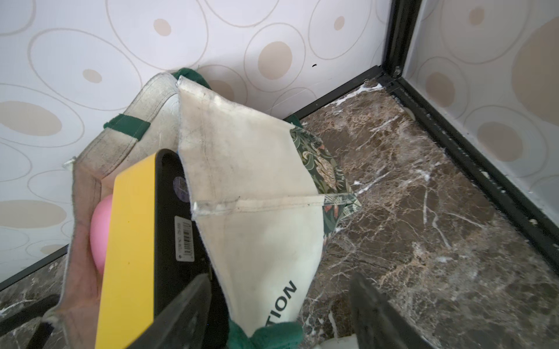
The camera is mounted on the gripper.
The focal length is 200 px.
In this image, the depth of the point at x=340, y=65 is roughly 36.2cm.
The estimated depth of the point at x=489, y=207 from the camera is 23.5cm.
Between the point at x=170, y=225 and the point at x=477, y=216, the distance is 33.1cm.
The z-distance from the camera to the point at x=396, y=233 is 25.6cm.
